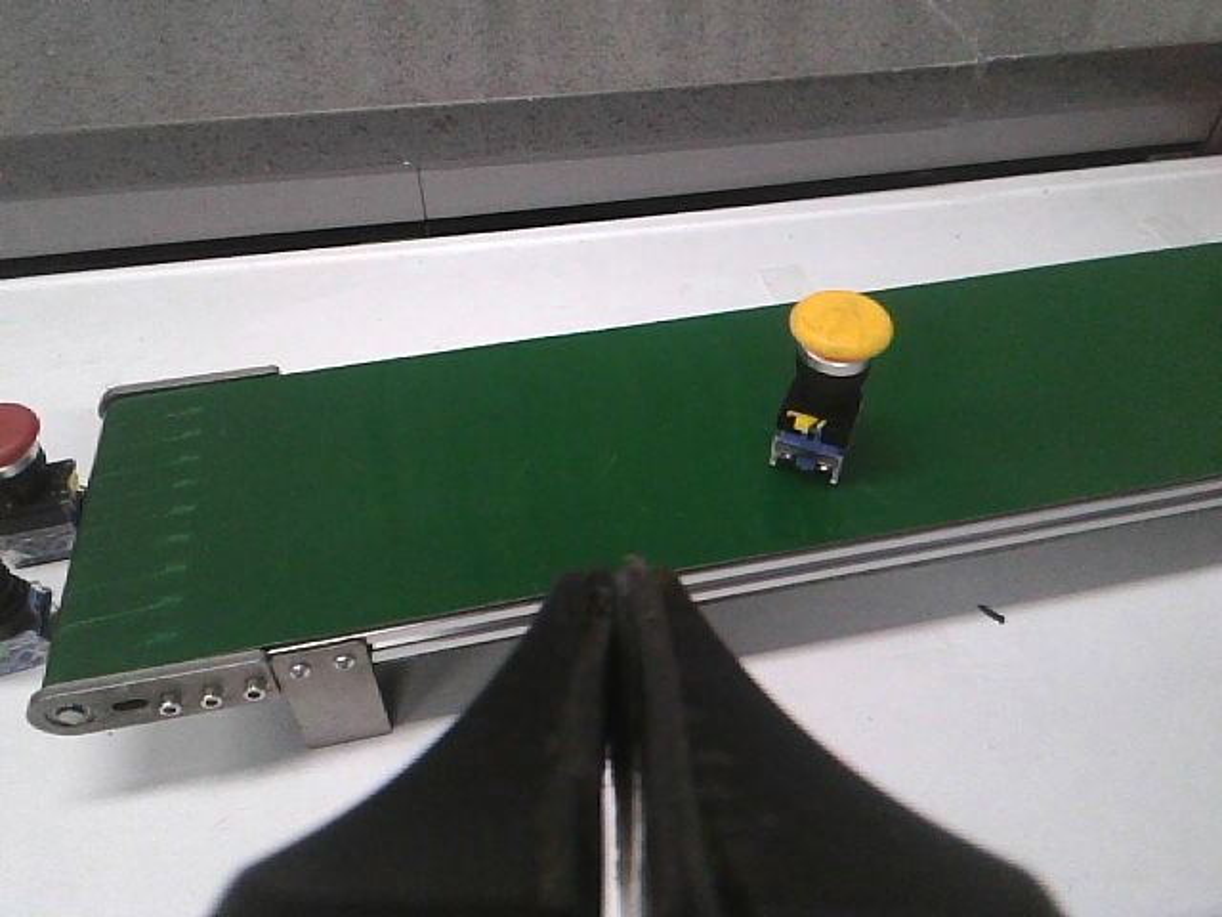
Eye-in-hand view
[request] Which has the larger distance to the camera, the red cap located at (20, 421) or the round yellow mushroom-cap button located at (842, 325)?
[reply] the red cap
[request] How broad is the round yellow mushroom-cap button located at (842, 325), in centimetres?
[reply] roughly 3.7 centimetres
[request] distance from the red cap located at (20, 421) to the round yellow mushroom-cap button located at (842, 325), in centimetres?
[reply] roughly 34.9 centimetres
